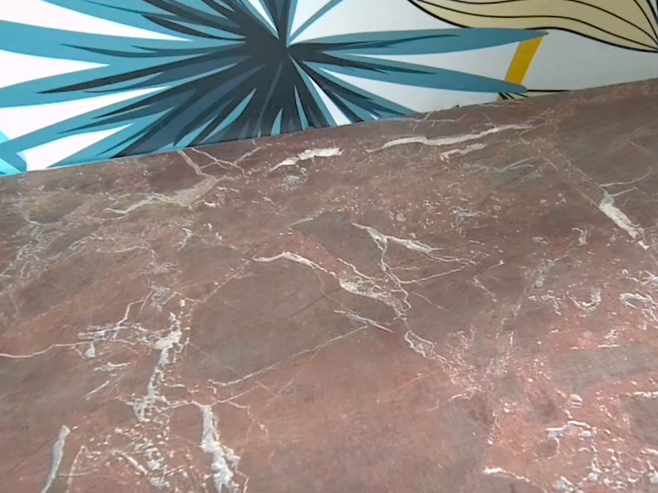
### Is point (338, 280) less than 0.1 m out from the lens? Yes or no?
No

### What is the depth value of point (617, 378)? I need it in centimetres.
About 21.0 cm.

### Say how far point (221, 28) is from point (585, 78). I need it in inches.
About 12.8 in apart.

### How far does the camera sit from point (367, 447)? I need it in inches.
The depth is 7.9 in.

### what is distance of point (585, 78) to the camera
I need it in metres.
The depth is 0.451 m.

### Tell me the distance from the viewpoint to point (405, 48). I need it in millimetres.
The depth is 421 mm.

